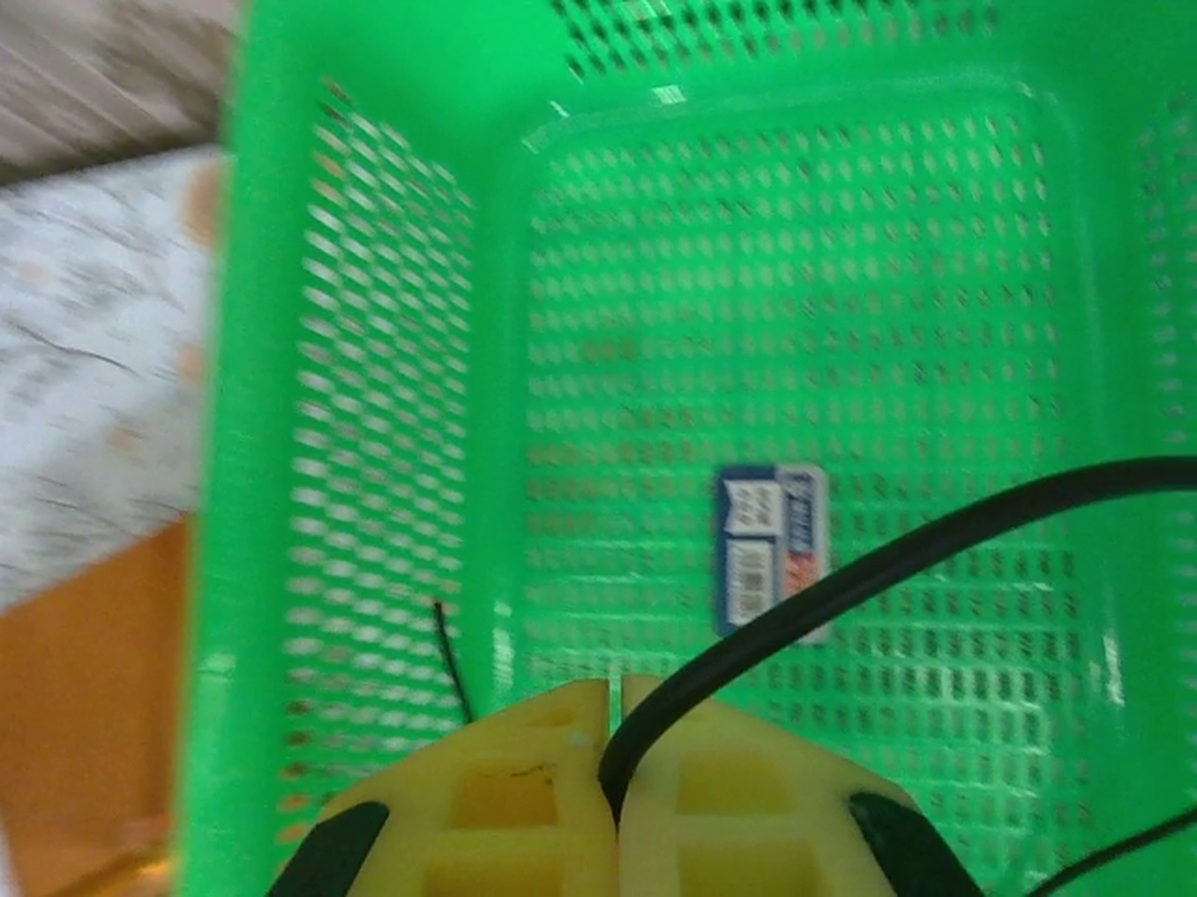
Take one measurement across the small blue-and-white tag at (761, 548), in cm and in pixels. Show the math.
Real span ≈ 3.4 cm
Opposite edges: (717, 549), (828, 547)
Apparent span = sqrt((828 - 717)^2 + (549 - 547)^2) = 111 px
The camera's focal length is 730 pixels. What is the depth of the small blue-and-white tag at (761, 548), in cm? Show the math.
Distance from the camera = focal length * real span / apparent span = 730 * 3.4 / 111 = 22.4 cm
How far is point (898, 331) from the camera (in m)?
0.229
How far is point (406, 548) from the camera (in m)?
0.214
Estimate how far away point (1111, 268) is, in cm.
21.2
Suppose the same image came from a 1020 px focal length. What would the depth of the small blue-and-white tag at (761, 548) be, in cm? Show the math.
Distance from the camera = focal length * real span / apparent span = 1020 * 3.4 / 111 = 31.2 cm
